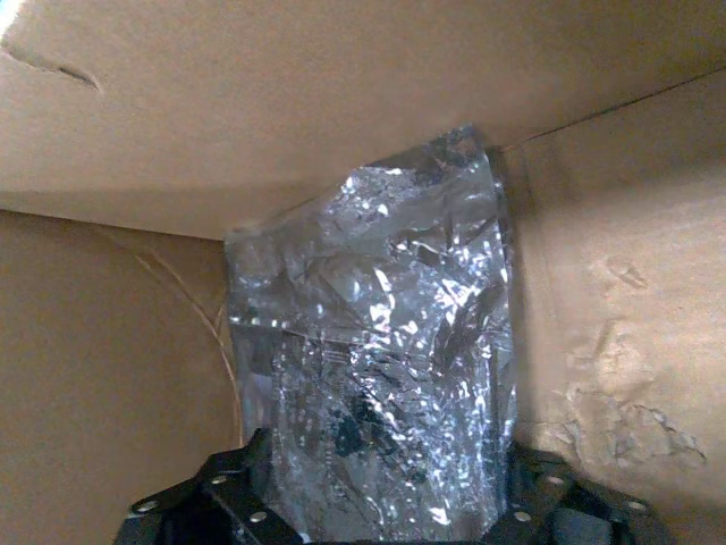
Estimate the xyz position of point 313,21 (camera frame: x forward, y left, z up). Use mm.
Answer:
(107, 11, 60)

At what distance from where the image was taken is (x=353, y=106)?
0.480 ft

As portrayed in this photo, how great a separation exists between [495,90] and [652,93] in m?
0.063

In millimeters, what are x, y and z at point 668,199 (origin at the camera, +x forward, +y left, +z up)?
(154, -108, 25)

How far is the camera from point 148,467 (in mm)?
217

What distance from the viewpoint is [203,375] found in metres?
0.252

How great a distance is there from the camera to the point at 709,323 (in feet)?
0.475

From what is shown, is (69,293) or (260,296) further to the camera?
(260,296)

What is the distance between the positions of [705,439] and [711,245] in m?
0.063

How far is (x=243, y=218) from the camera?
241 mm

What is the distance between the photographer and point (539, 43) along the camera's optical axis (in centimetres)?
12.6

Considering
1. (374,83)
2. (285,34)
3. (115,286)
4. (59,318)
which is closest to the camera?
(285,34)

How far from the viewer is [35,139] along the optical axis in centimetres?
14.3

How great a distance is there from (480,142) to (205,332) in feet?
0.596

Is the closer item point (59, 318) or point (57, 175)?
point (57, 175)

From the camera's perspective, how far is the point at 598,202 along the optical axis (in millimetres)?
168

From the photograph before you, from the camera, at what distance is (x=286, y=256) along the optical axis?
0.236 m

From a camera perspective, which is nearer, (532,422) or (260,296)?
(532,422)

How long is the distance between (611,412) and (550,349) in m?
0.030

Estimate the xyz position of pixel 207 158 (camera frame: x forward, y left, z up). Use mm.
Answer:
(170, 59, 43)

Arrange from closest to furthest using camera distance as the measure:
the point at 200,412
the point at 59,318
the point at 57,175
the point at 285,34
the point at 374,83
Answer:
the point at 285,34 → the point at 374,83 → the point at 57,175 → the point at 59,318 → the point at 200,412

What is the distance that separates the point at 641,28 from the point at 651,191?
57 millimetres
